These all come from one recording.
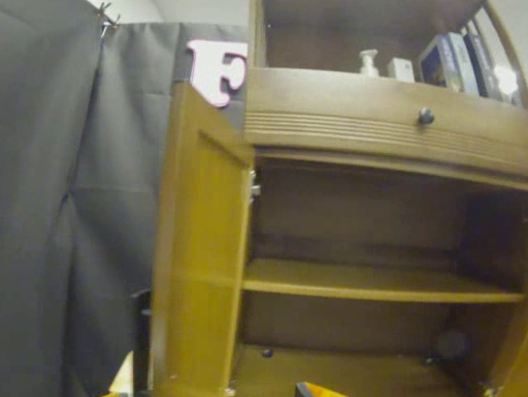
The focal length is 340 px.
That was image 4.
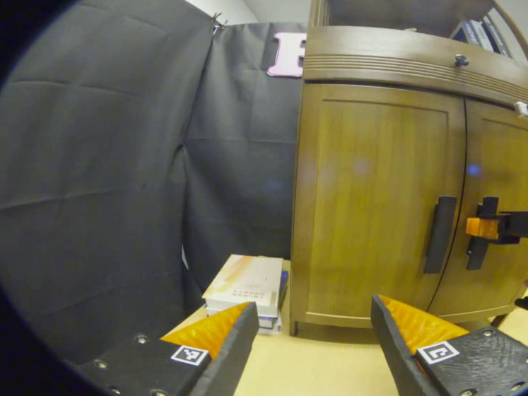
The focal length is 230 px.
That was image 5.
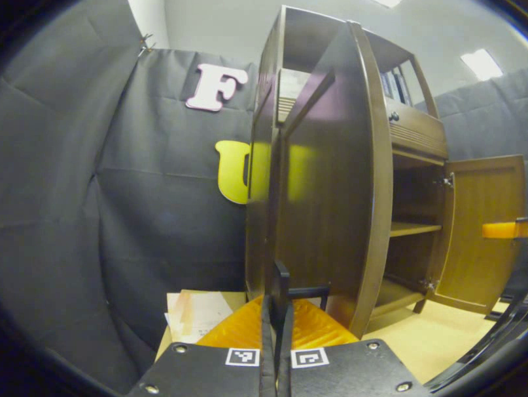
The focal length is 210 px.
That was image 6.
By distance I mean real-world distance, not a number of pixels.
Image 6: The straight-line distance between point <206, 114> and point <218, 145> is 8 inches.
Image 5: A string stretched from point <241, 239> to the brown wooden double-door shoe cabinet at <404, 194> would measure 22 inches.
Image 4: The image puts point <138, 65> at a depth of 46 inches.
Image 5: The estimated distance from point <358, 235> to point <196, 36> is 33 inches.
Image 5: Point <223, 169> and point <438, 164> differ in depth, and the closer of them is point <438, 164>.
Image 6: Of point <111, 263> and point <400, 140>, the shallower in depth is point <400, 140>.
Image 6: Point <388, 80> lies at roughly 24 inches from the camera.
